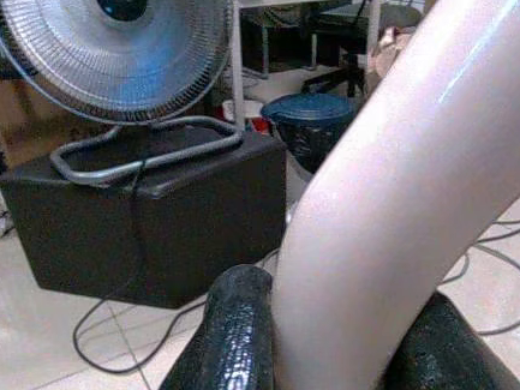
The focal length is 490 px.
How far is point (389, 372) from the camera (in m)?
0.076
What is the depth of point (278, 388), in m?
0.079
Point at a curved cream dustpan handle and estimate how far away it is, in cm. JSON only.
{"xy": [461, 148], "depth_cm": 5.8}
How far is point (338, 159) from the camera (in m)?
0.065
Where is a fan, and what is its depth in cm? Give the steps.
Position in the image: (107, 30)
Endpoints: (25, 78), (226, 62)
Size in pixels = sqrt((226 - 25)^2 + (78 - 62)^2) = 202 px
Real size: about 35.4 cm
Distance = focal length * real size / size in pixels = 490 * 35.4 / 202 = 85.9 cm
